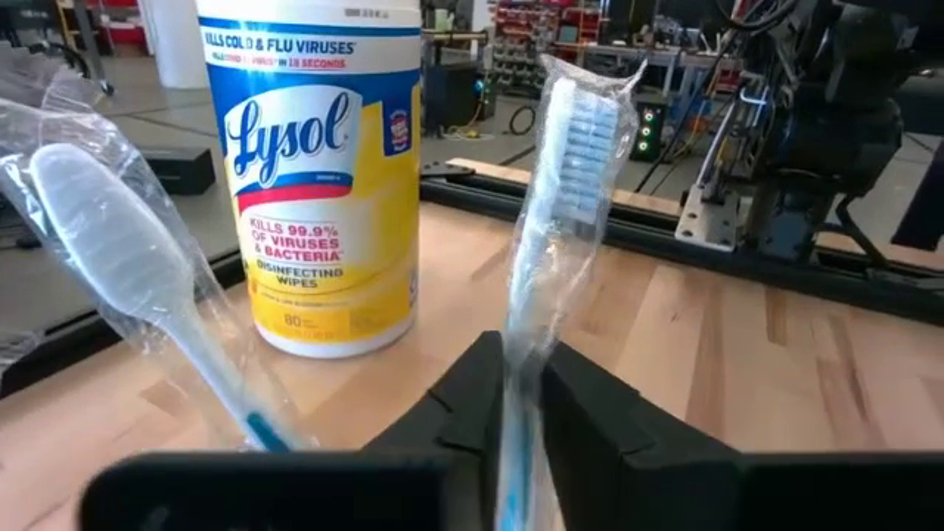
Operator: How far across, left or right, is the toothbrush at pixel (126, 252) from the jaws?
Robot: 6.6 centimetres left
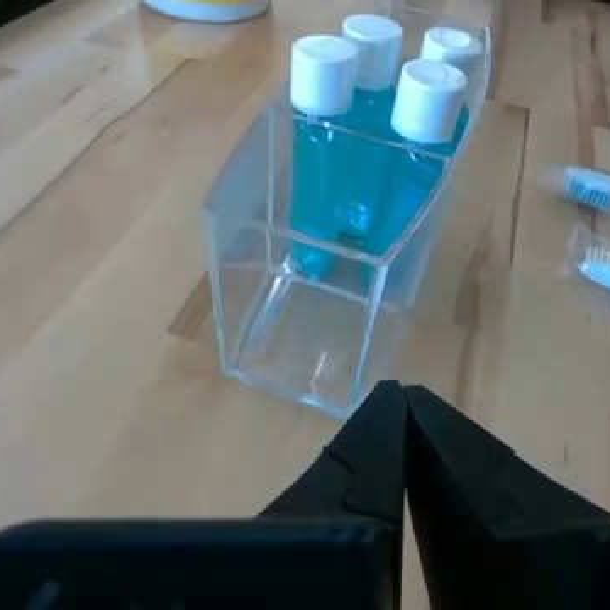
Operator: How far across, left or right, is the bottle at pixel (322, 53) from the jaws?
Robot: 2.1 centimetres left
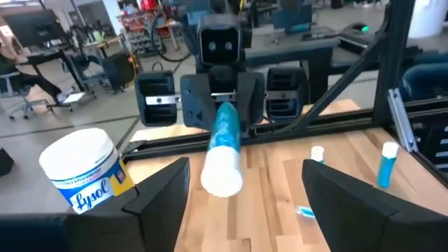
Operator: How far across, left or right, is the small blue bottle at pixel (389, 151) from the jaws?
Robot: 28.2 centimetres right
